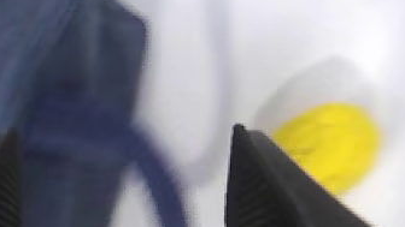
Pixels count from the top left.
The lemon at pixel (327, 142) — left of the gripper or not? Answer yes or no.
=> no
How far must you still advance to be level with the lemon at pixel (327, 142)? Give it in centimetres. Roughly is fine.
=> about 16 cm
